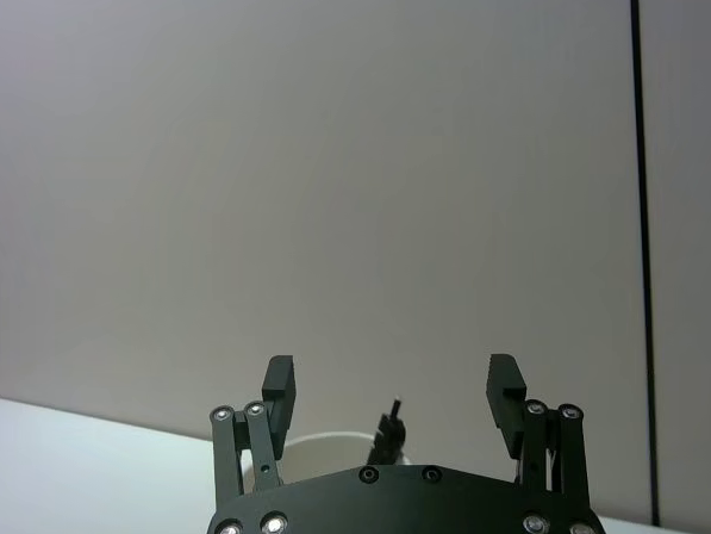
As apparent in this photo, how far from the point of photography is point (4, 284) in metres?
0.638

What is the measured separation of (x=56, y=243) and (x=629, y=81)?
59.5 cm

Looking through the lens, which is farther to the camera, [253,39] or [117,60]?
[117,60]

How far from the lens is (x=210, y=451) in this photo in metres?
0.483

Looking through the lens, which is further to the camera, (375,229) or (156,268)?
(156,268)

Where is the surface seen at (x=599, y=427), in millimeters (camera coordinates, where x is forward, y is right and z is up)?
(311, 165, -108)

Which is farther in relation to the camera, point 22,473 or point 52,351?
point 52,351

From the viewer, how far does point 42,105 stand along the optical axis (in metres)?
0.509

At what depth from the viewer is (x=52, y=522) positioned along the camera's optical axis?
40.2 cm

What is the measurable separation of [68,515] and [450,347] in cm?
36.6

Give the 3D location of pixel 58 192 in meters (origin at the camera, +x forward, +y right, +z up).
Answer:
(0.532, -0.337, 0.085)

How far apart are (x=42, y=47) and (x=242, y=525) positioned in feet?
1.851

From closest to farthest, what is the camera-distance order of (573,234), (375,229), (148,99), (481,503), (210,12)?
(481,503) < (573,234) < (375,229) < (210,12) < (148,99)

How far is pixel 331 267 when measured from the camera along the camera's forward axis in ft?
1.253

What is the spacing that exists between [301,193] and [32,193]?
0.385 m

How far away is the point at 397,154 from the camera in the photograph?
33.3 cm

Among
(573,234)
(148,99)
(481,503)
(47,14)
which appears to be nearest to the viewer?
(481,503)

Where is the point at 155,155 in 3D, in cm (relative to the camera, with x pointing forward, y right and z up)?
(44.7, -19.1, 10.6)

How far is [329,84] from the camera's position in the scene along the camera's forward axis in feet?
1.132

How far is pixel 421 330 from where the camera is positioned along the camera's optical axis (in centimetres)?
35.8

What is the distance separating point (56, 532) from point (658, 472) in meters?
0.465

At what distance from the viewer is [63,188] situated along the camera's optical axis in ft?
1.725

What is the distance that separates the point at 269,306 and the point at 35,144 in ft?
1.154
